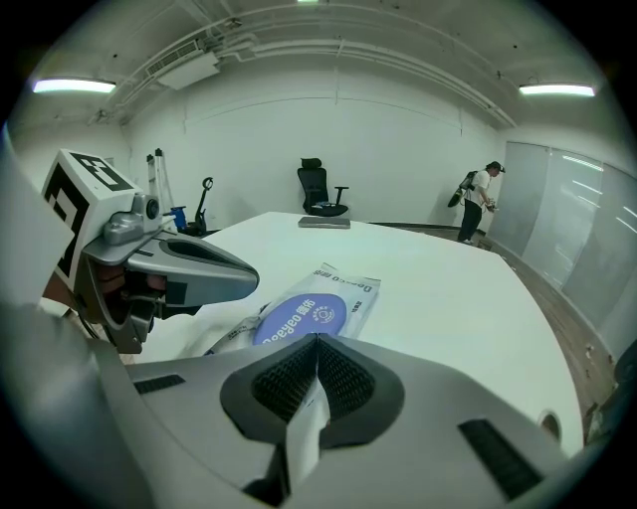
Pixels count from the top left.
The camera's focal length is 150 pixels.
* **the point at column 318, row 142 depth:** 1.9m.
* **the point at column 284, row 197 vs the point at column 367, row 337 closest:** The point at column 367, row 337.
* **depth to the point at column 285, row 149:** 1.9m.
* **the point at column 218, row 176 depth beyond the point at column 252, row 249:** 1.7m.
* **the point at column 367, row 337 / the point at column 285, row 149 distance:** 2.6m.
* **distance camera to the point at column 320, row 180:** 2.1m.
* **the point at column 318, row 142 / the point at column 320, row 180 distance:** 0.6m.
